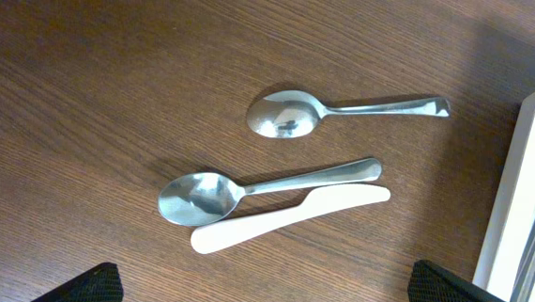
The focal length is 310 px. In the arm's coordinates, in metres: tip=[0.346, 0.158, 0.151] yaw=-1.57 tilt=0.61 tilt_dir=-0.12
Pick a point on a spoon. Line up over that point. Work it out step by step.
Spoon: at (286, 114)
Where the gripper would land: (250, 239)
Gap right in the image ≈ 0.029 m
Gap up in the image ≈ 0.107 m
Image right, in the arm's axes = (cos(yaw), sin(yaw)) = (cos(-1.57), sin(-1.57)) = (0.001, -1.000)
Image up, in the arm's axes = (-sin(yaw), cos(yaw)) = (1.000, 0.001)
Move = gap right * image right + gap up * image up = 0.029 * (0.001, -1.000) + 0.107 * (1.000, 0.001) = (0.107, -0.029) m
Target = tip + move = (0.346, 0.158) + (0.107, -0.029) = (0.453, 0.129) m
Length of the move = sqrt(0.107^2 + (-0.029)^2) = 0.111 m
Lined up already (within 0.02 m)? 0.111 >= 0.02, so no
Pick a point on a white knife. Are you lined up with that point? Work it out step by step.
White knife: at (215, 236)
Where the gripper would land: (250, 239)
Gap right in the image ≈ -0.029 m
Gap up in the image ≈ 0.003 m
Image right, in the arm's axes = (cos(yaw), sin(yaw)) = (cos(-1.57), sin(-1.57)) = (0.001, -1.000)
Image up, in the arm's axes = (-sin(yaw), cos(yaw)) = (1.000, 0.001)
Move = gap right * image right + gap up * image up = -0.029 * (0.001, -1.000) + 0.003 * (1.000, 0.001) = (0.003, 0.029) m
Target = tip + move = (0.346, 0.158) + (0.003, 0.029) = (0.349, 0.187) m
Length of the move = sqrt(0.003^2 + 0.029^2) = 0.029 m
Lined up (within 0.02 m)? 0.029 >= 0.02, so no
